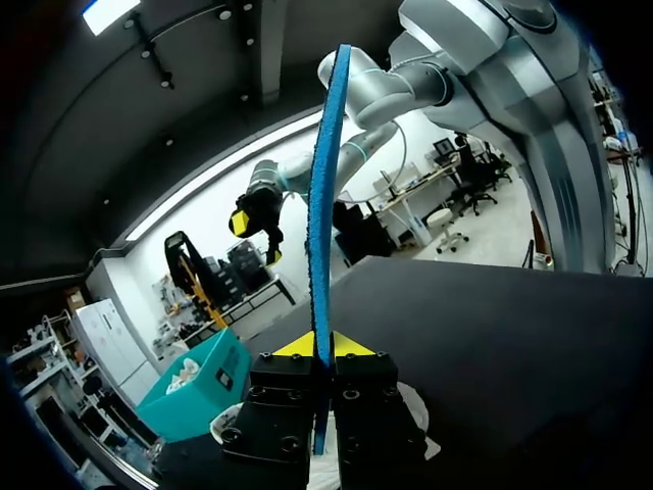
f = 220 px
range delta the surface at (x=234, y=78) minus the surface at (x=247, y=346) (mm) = 1218
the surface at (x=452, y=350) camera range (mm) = 264
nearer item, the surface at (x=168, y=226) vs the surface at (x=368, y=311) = surface at (x=368, y=311)
